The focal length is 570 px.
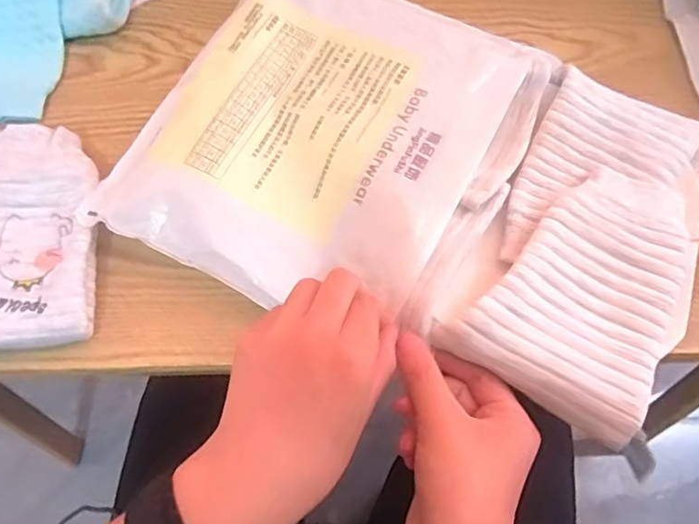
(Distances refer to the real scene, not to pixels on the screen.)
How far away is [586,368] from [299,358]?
6.87 inches

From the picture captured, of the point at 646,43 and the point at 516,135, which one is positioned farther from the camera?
the point at 646,43

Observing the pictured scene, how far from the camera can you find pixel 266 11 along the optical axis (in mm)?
451

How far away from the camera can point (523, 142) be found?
1.401 ft

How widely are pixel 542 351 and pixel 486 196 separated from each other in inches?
4.20

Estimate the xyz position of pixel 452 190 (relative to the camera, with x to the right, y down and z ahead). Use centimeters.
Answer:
(6.8, -4.8, 38.0)

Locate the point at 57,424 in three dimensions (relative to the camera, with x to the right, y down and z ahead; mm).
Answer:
(-566, 313, 1096)

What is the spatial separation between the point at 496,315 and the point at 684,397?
2.250 feet

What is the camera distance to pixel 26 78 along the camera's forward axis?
49.5cm

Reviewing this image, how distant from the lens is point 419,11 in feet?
1.530

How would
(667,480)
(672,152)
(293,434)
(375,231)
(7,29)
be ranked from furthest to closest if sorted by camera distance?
(667,480) → (7,29) → (672,152) → (375,231) → (293,434)

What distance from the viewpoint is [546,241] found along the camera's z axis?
37.2cm

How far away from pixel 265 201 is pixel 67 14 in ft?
0.959

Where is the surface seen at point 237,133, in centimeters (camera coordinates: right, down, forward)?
(-8.1, -9.3, 40.7)

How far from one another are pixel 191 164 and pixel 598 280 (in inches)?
11.03

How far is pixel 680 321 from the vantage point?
0.366 meters

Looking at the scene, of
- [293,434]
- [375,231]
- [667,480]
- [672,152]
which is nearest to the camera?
[293,434]

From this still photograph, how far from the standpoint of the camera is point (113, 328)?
39.2cm

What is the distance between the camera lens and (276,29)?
447mm

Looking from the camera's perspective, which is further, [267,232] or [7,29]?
[7,29]

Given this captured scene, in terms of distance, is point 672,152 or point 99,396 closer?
point 672,152

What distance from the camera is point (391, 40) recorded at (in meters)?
0.448

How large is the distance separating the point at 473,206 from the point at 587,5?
285mm
